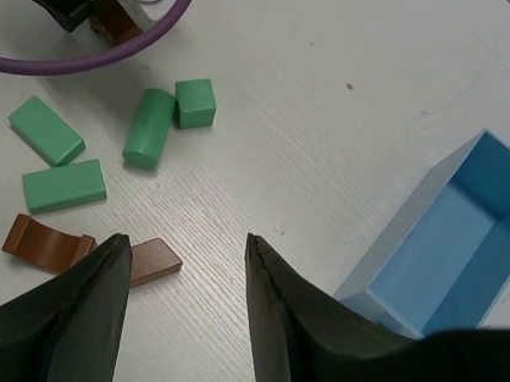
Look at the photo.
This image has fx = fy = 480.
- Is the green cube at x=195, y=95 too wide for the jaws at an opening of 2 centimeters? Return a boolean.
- True
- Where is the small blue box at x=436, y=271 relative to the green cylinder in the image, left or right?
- Right
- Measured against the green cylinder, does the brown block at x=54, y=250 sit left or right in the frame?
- Left
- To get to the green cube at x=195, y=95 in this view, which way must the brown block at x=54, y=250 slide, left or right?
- Right
